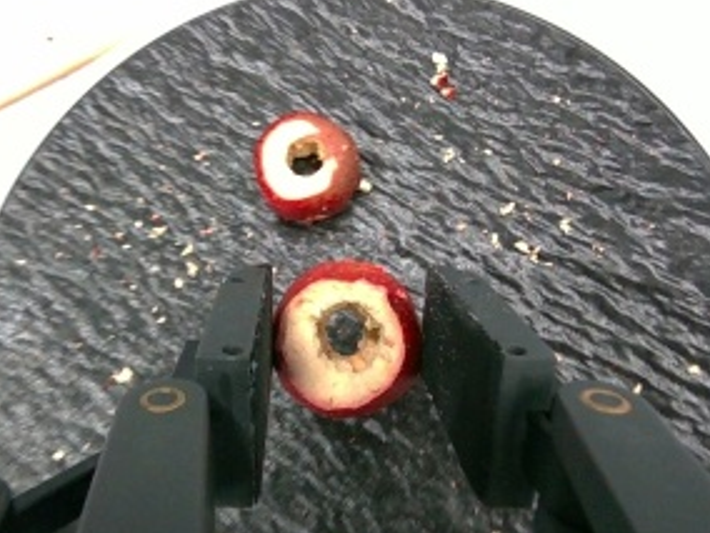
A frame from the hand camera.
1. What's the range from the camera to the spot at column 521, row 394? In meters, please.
0.074 meters
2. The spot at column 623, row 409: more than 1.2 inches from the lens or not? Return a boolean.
true
